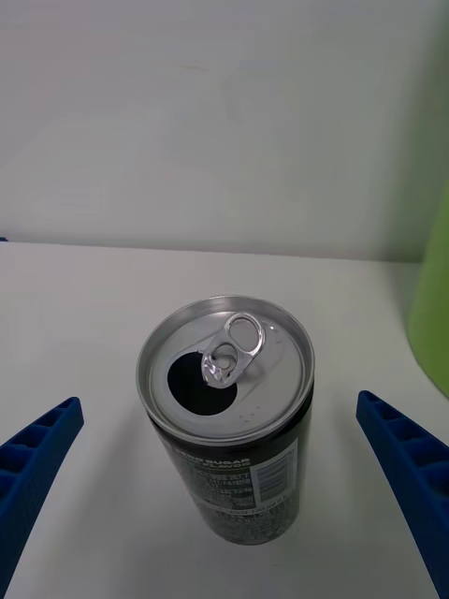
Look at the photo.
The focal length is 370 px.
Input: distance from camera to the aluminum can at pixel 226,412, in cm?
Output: The camera is 9.8 cm from the aluminum can at pixel 226,412.
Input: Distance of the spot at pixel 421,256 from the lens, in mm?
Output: That's 287 mm.
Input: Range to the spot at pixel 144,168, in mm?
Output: The spot at pixel 144,168 sits about 296 mm away.
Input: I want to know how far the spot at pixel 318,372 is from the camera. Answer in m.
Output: Approximately 0.224 m.
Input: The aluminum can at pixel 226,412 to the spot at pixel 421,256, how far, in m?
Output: approx 0.253 m
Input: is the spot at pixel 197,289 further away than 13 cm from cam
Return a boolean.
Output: True
